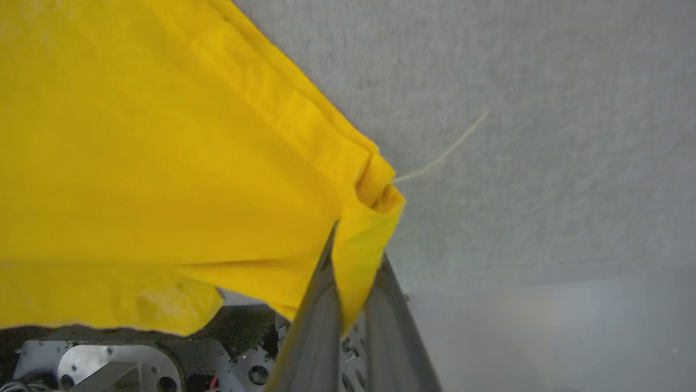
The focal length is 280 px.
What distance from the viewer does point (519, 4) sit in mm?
124

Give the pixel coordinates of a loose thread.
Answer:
(446, 154)

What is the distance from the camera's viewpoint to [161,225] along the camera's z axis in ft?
0.44

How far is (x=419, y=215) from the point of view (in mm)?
132

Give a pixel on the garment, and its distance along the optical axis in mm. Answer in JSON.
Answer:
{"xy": [160, 127], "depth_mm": 128}

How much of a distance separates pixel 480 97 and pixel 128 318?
0.677 feet

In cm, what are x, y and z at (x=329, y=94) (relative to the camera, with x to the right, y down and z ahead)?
(-0.8, -4.4, 12.7)

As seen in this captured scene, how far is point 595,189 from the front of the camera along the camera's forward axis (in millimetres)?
130

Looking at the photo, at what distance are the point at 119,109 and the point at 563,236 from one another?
0.22 m

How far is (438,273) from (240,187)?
0.10m

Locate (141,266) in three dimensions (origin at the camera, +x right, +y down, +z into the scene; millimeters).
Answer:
(-103, 35, 139)

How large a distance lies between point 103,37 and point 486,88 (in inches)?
6.59

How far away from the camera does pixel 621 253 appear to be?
13.4 centimetres

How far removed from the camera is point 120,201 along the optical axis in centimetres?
13.4

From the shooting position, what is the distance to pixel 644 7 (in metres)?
0.12

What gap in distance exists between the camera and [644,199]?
0.425ft
